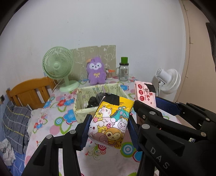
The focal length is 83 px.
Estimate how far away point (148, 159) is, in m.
0.039
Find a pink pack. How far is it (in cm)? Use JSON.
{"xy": [145, 93], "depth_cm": 13.1}
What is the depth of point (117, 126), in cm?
9.5
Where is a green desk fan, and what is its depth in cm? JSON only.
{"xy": [59, 67], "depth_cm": 40.8}
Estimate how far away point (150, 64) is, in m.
0.761
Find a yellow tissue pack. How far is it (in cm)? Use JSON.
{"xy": [112, 120], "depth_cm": 10.0}
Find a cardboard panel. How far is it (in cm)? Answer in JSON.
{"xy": [94, 54], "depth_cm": 61.9}
